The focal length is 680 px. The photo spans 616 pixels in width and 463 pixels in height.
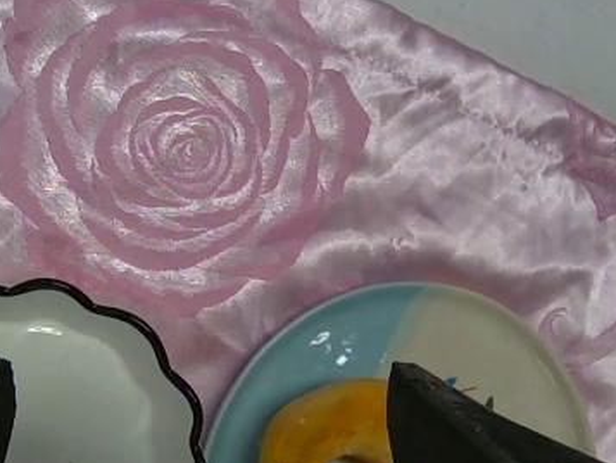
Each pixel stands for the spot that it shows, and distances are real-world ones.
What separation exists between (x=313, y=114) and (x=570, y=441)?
0.210 metres

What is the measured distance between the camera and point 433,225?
0.339 m

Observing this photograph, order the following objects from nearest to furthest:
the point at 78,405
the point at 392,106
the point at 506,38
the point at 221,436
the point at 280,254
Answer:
the point at 78,405, the point at 221,436, the point at 280,254, the point at 392,106, the point at 506,38

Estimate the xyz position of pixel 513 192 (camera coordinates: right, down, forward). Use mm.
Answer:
(100, -18, 353)

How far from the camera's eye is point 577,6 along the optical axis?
0.388 metres

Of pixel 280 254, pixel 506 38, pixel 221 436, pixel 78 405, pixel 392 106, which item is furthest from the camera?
pixel 506 38

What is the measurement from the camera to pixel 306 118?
32.0 centimetres

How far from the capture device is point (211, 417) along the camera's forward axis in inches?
11.50

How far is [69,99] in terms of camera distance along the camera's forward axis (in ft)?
0.934

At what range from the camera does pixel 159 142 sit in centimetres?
29.6

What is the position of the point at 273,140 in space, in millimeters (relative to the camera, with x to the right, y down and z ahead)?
(-16, -41, 314)

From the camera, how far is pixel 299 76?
319mm

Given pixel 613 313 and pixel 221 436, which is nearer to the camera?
pixel 221 436

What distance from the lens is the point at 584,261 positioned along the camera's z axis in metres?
0.368

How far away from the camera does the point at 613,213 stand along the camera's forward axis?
37.4 cm

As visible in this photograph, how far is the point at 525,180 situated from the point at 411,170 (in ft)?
0.202

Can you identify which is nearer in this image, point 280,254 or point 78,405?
point 78,405

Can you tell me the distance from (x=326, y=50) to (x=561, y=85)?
0.445 ft

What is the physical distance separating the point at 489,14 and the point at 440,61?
0.049 m

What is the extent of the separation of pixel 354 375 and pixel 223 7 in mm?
177

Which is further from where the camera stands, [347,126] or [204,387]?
[347,126]

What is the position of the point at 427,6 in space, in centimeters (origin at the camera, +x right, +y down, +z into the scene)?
(5.7, -11.0, 35.6)

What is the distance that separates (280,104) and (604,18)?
0.195 metres
